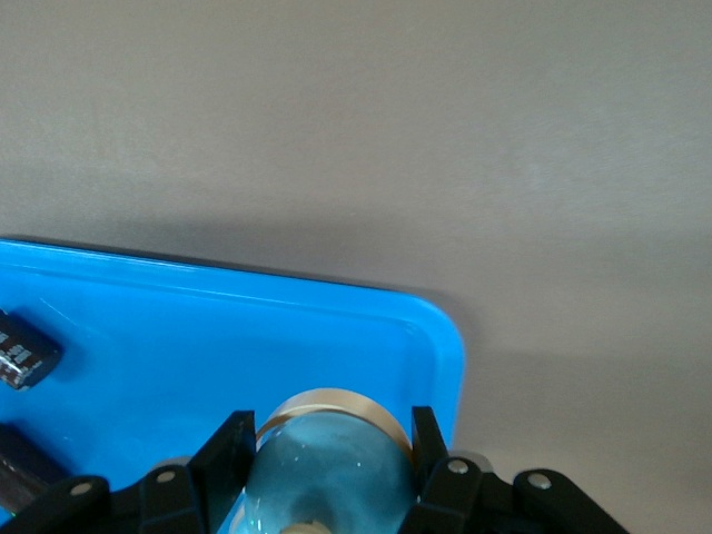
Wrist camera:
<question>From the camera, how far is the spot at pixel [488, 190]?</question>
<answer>9.4 inches</answer>
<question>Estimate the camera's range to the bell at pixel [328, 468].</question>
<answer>5.0 inches</answer>
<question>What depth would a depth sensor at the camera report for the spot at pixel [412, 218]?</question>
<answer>9.6 inches</answer>
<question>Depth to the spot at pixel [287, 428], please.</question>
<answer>5.4 inches</answer>
